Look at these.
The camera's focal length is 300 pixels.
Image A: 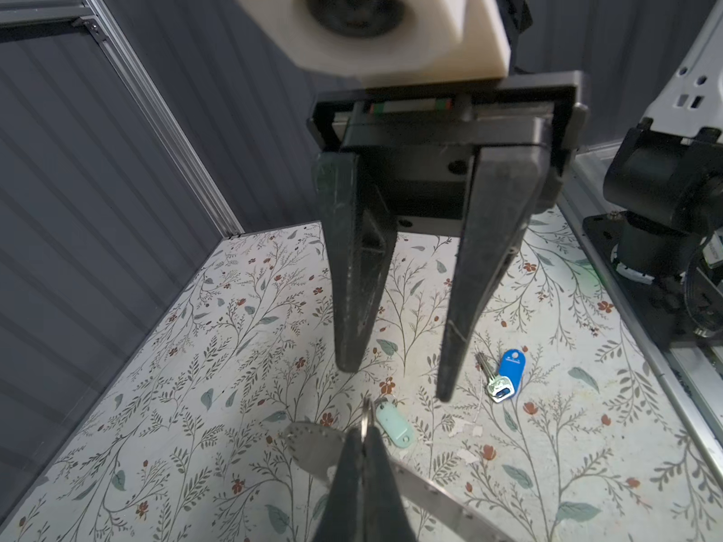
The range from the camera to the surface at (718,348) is 27.4 centimeters.
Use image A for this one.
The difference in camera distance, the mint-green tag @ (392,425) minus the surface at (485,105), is 20.5 centimeters.
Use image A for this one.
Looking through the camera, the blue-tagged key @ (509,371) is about 30.4 centimeters away.
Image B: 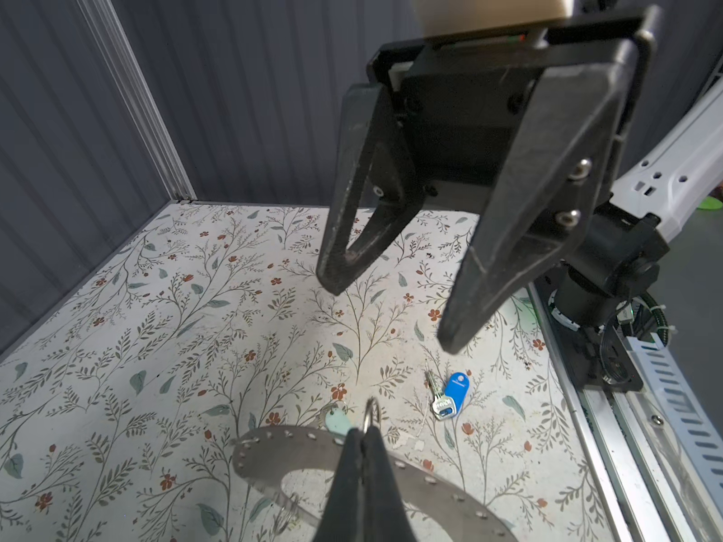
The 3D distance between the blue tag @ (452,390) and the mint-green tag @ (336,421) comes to 12.8 centimeters.
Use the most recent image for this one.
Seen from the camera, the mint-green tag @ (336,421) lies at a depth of 32.2 centimeters.
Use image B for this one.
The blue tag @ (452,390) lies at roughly 33.2 centimeters from the camera.
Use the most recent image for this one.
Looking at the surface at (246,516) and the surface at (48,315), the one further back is the surface at (48,315).
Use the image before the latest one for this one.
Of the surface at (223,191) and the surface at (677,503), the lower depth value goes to the surface at (677,503).
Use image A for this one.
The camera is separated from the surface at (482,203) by 9.4 centimeters.
